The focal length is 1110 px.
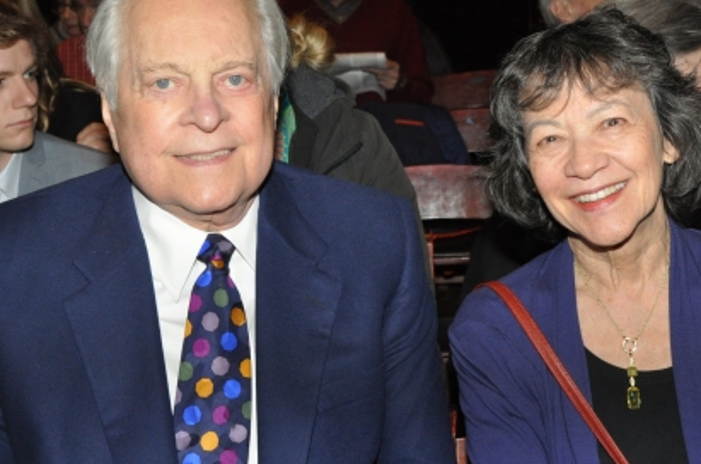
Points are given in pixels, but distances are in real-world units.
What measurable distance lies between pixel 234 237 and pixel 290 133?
1082 mm

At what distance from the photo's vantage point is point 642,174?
199 cm

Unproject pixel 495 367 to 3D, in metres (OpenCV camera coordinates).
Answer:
(0.26, 0.24, 2.00)

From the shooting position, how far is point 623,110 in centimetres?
199

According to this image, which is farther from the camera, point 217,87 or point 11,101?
point 11,101

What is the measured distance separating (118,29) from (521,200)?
863mm

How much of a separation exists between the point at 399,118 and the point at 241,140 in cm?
252

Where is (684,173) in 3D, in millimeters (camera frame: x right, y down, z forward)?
(643, -113, 2116)

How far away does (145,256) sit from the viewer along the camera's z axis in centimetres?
189

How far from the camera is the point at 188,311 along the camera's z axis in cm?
188

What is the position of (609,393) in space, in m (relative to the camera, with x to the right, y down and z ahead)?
(0.47, 0.29, 2.02)

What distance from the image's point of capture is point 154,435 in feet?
5.94

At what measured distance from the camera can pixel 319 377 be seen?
1.87 meters

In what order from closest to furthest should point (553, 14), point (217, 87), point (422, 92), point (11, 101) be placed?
point (217, 87) → point (11, 101) → point (553, 14) → point (422, 92)

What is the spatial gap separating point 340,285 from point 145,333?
333mm

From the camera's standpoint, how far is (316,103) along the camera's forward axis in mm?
2995

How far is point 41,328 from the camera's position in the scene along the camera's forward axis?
1826 mm

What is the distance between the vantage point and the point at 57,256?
6.11 ft

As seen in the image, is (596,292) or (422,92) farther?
(422,92)

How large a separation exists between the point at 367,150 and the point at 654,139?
1.14 meters

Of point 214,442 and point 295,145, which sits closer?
point 214,442

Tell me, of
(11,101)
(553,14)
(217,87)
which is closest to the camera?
(217,87)

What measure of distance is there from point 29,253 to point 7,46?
1.24 m
